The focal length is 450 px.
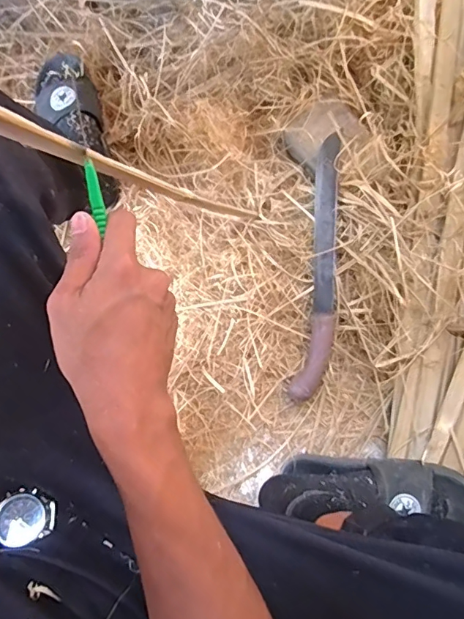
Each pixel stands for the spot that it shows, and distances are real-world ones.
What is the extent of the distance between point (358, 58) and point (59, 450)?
2.403 feet

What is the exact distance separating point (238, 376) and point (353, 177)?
353 mm

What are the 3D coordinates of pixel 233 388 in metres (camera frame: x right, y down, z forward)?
(0.002, 0.121, 0.696)

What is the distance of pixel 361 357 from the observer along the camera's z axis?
694 mm

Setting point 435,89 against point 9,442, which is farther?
point 435,89

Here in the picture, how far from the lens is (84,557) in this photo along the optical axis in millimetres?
334

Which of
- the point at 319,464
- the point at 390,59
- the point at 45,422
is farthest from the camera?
the point at 390,59

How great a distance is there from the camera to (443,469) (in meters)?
0.606

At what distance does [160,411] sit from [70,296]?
0.087 m

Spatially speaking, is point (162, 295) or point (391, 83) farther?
point (391, 83)

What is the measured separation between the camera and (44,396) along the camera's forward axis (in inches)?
12.75

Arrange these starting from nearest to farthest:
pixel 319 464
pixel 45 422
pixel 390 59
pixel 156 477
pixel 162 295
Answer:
1. pixel 156 477
2. pixel 162 295
3. pixel 45 422
4. pixel 319 464
5. pixel 390 59

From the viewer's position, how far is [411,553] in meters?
0.329

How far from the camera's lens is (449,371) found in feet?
2.056

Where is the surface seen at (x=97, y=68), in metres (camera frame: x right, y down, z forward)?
(-0.241, -0.432, 0.816)

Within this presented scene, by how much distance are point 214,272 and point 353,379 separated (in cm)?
27.2

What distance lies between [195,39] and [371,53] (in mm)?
302

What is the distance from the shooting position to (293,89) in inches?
29.52

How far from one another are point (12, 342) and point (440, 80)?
2.229ft

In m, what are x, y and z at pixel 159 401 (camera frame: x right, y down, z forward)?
(-0.044, 0.056, 0.277)

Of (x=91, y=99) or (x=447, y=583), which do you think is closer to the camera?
(x=447, y=583)

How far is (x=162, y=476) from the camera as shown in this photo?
0.265 metres

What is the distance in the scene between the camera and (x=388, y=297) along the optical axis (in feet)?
2.194
